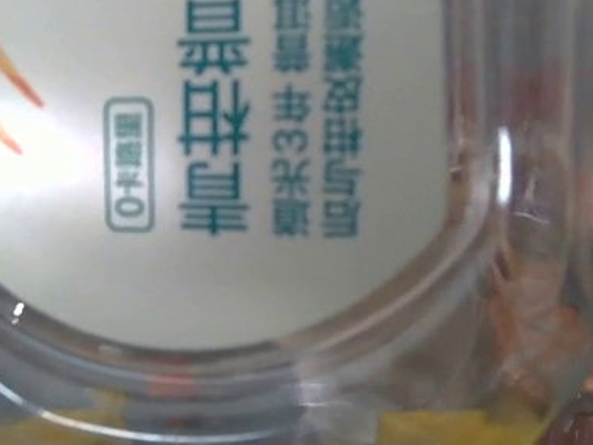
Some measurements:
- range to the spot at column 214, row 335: 6 cm
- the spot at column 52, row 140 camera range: 5 cm
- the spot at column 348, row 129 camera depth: 5 cm
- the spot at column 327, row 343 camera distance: 6 cm
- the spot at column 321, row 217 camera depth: 5 cm
